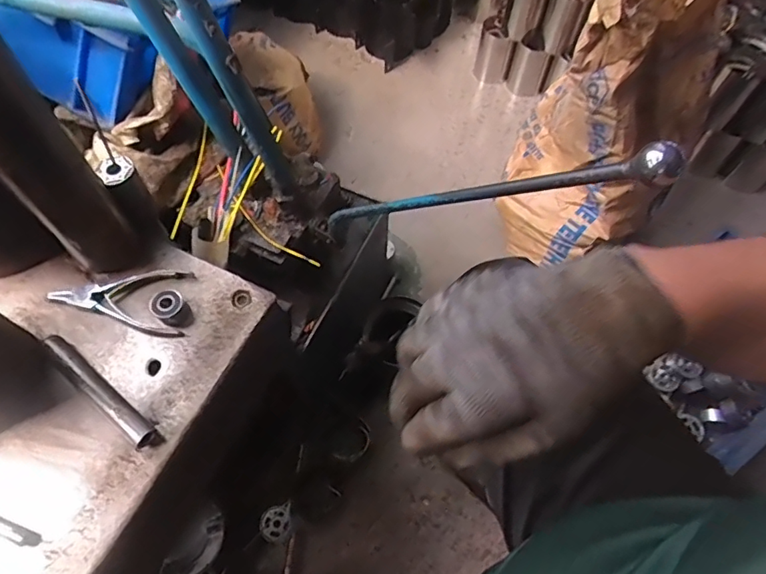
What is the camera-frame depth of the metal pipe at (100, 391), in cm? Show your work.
Opposite edges: (46, 337), (150, 442)
True size across the line of sight ≈ 13.3 cm
Apparent size = √((150 − 46)² + (442 − 337)²) = 148 px
Focal length ≈ 520 px
Distance = focal length × true size / apparent size = 520 × 13.3 / 148 = 46.7 cm
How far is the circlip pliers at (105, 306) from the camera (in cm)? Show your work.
Opposite edges: (47, 298), (194, 276)
True size across the line of sight ≈ 14.8 cm
Apparent size = √((194 − 47)² + (298 − 276)²) = 149 px
Distance = focal length × true size / apparent size = 520 × 14.8 / 149 = 51.7 cm
